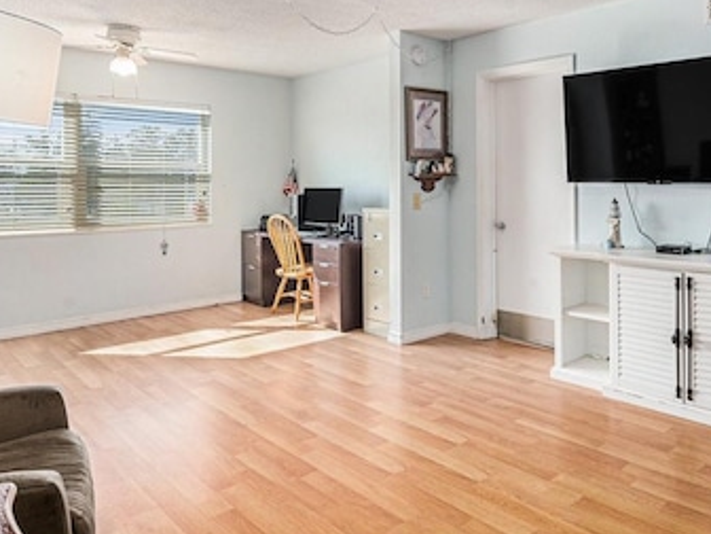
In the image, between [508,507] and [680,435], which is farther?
[680,435]

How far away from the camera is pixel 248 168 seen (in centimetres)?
674

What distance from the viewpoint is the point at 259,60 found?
230 inches

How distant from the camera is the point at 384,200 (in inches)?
229

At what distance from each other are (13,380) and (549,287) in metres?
3.83

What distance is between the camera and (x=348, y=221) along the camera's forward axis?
596 cm

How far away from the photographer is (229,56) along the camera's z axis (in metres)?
5.67

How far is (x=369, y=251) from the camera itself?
5.29 meters

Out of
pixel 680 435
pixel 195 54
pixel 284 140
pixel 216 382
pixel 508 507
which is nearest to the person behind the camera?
pixel 508 507

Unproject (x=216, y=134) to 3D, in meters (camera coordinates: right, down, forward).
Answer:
(-1.45, -1.45, 6.47)

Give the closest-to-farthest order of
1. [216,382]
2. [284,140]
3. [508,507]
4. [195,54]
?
[508,507]
[216,382]
[195,54]
[284,140]

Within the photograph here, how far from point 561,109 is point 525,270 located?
133 centimetres

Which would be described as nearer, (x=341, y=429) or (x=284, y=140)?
(x=341, y=429)

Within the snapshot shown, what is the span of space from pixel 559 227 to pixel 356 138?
8.14 feet

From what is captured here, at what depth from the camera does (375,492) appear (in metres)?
2.63

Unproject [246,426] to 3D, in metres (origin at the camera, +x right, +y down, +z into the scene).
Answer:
(-0.55, 0.83, 3.40)

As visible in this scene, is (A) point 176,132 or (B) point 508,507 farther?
(A) point 176,132

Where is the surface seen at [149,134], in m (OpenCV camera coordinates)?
(-2.02, -1.36, 6.14)

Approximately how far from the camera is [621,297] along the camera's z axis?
11.1 ft

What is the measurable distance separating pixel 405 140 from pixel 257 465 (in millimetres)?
2726

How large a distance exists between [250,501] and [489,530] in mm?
989

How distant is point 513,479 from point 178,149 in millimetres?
4955

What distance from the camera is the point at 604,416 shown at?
3.24 meters
